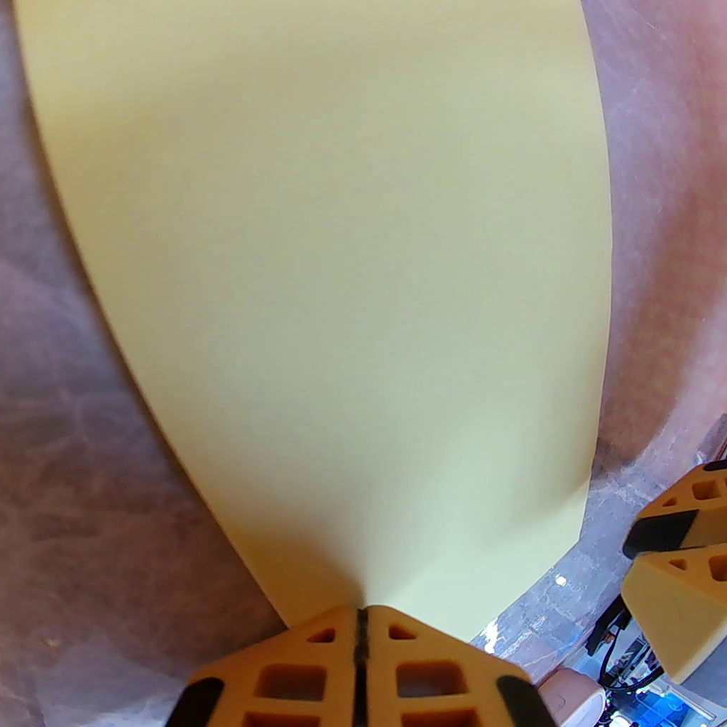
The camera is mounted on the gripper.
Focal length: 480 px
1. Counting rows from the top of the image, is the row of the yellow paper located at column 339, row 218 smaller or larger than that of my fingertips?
Smaller
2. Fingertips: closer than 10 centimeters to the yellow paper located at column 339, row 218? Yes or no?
Yes
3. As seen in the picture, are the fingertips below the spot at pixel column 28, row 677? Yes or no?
No
